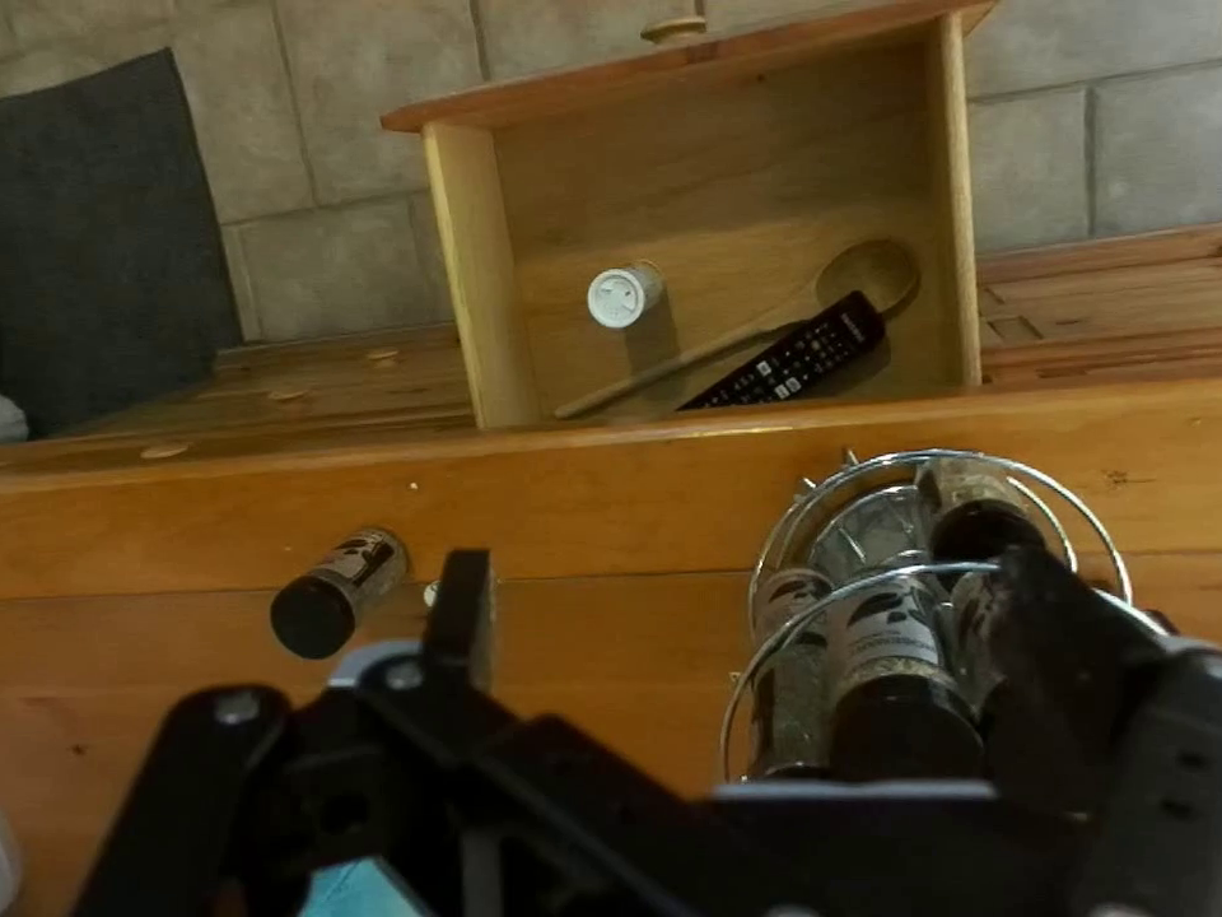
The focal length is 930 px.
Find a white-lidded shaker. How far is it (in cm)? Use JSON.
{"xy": [626, 293], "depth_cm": 65.4}
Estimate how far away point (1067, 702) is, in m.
0.136
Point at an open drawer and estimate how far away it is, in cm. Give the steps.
Position in the image: (704, 70)
Edge pixels: (442, 238), (969, 193)
Size in pixels = sqrt((969 - 442)^2 + (238 - 193)^2) = 529 px
True size ≈ 33.7 cm
Depth = focal length * true size / size in pixels = 930 * 33.7 / 529 = 59.2 cm
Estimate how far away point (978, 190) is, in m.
1.212
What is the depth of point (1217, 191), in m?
1.147
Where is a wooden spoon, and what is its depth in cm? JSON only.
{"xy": [870, 275], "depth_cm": 68.8}
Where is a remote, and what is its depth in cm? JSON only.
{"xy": [807, 350], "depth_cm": 69.1}
